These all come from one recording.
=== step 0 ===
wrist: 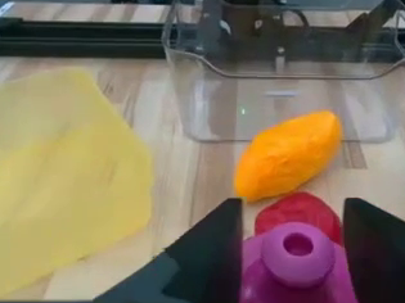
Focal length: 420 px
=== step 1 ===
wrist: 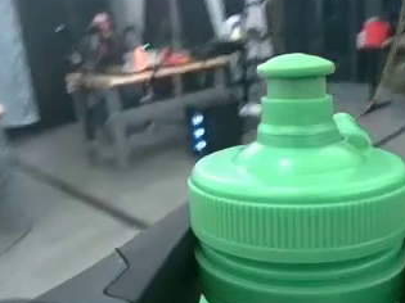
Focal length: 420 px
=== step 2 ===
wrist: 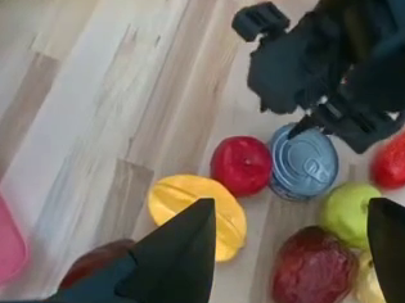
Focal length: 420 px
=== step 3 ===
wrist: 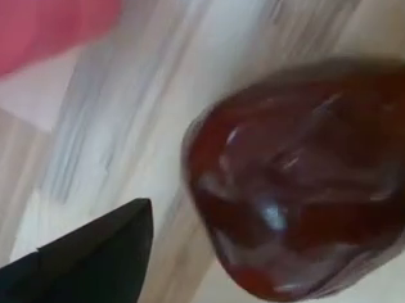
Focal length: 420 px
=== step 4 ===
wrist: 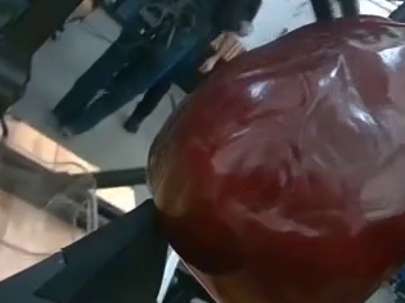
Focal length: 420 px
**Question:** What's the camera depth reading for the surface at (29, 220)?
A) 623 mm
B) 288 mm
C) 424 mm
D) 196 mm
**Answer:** A

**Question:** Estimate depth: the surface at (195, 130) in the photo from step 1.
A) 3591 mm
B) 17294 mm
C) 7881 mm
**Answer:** A

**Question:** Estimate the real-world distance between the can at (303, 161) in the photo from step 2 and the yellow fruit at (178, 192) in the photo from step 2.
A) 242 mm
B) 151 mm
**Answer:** B

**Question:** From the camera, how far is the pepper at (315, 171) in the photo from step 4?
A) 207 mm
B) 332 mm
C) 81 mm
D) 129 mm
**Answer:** C

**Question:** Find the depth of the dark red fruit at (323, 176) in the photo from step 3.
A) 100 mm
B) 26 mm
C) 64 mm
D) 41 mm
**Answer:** A

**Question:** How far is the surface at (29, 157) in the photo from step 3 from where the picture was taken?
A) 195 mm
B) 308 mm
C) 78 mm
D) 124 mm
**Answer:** A

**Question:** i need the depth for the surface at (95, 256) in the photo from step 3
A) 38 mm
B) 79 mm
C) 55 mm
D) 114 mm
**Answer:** B

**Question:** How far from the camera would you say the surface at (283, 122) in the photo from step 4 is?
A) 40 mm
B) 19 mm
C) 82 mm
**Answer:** C

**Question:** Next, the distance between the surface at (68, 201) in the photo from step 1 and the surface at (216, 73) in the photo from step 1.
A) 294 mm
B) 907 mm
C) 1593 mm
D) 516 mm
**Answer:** C

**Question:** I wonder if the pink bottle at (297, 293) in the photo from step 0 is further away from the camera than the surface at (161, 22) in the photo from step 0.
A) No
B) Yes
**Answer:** A

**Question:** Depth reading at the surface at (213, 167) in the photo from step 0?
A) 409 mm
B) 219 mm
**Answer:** A

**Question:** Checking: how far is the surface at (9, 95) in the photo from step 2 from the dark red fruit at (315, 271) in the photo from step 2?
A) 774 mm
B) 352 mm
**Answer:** B

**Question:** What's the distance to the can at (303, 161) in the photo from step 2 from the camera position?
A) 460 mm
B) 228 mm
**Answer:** A

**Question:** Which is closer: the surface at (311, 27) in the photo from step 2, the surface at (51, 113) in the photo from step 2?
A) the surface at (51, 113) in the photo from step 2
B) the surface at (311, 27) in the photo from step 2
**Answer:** B

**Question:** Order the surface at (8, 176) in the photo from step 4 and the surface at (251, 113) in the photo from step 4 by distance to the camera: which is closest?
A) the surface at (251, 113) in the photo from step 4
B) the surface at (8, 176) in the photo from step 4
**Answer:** A

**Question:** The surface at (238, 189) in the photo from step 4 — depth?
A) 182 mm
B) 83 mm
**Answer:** B

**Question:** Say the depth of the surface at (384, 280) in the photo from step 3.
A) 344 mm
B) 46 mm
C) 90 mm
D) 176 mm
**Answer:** D

